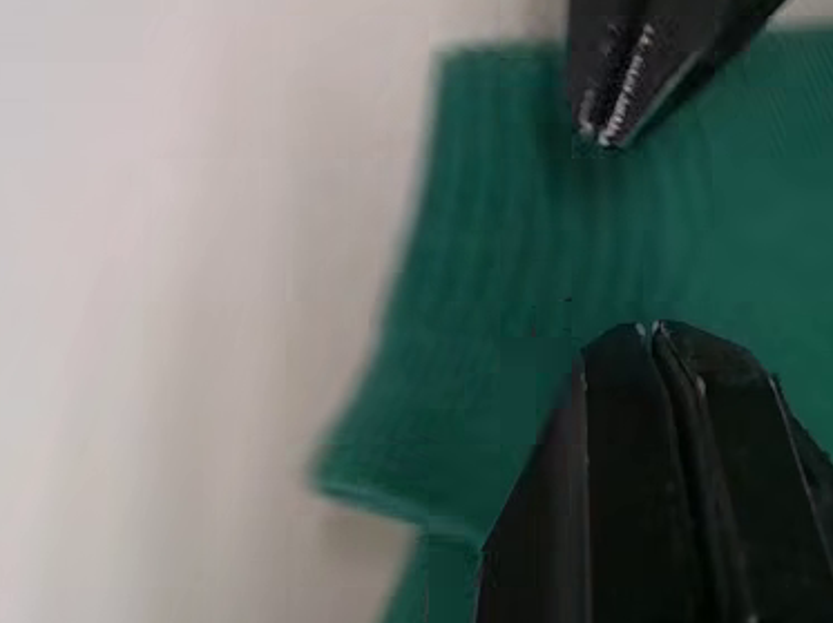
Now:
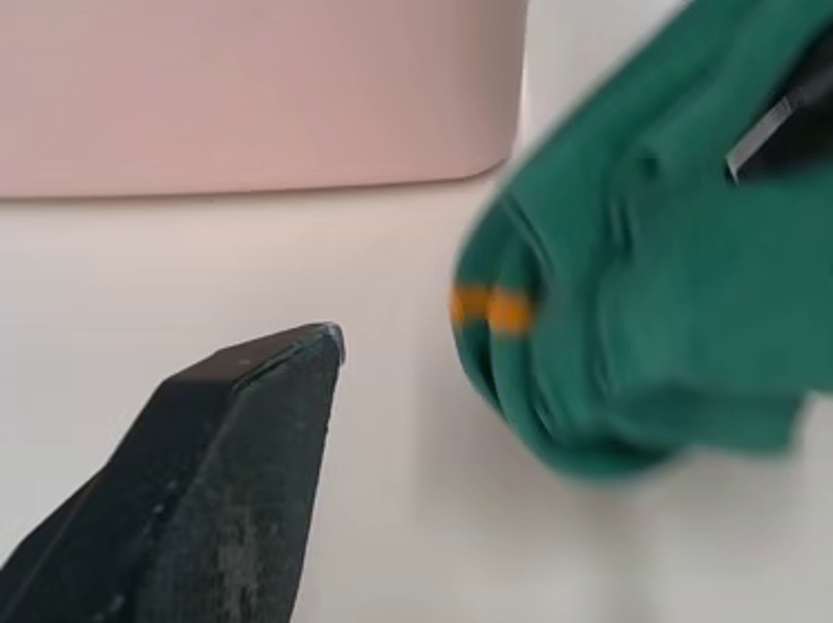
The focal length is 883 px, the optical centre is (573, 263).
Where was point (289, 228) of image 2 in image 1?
out of view
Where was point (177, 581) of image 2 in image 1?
on the gripper
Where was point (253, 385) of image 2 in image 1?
on the gripper
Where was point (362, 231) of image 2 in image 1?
out of view
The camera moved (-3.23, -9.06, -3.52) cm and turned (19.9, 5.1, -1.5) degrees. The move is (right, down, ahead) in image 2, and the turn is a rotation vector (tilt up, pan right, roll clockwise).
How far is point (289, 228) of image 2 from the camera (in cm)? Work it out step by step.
In image 1: out of view, so can't triangulate
Depth by eye ≈ 33.6 cm
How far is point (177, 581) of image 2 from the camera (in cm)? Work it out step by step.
In image 1: it moves with the camera, so can't triangulate
Depth by eye ≈ 6.0 cm
